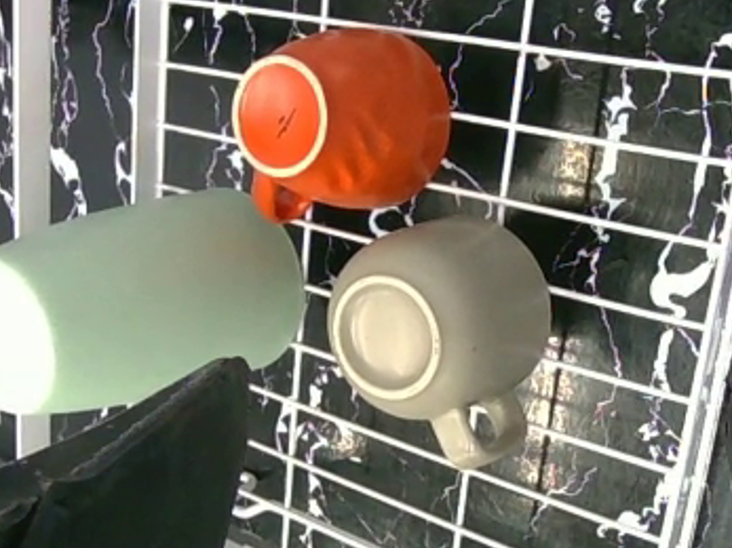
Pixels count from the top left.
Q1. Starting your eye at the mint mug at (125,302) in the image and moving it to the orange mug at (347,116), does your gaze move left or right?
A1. right

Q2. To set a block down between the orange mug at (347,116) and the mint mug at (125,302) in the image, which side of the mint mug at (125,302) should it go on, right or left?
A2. right

